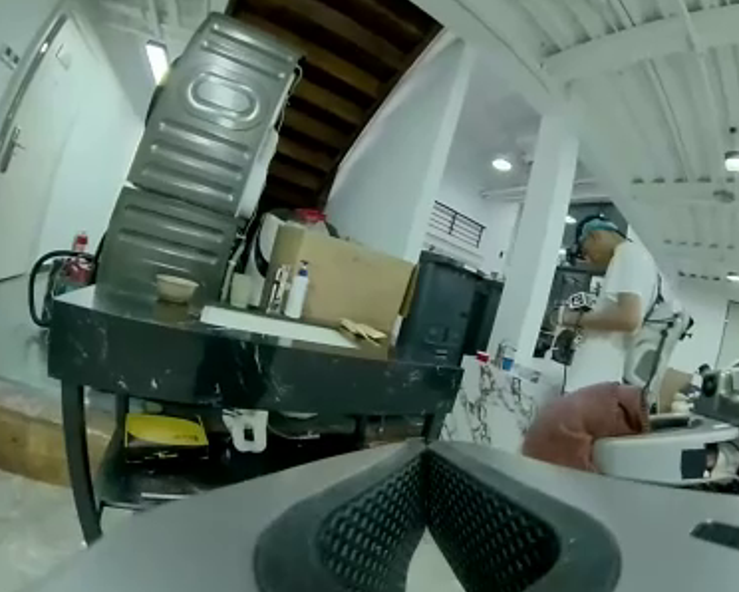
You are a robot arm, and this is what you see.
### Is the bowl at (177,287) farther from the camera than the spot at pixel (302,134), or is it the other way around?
spot at pixel (302,134)

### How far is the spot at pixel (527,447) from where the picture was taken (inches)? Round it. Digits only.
7

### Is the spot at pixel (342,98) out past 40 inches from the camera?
yes

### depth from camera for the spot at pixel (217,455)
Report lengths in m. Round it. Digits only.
0.89

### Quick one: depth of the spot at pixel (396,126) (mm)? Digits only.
2085

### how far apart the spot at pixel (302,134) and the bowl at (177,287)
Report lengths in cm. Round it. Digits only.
207

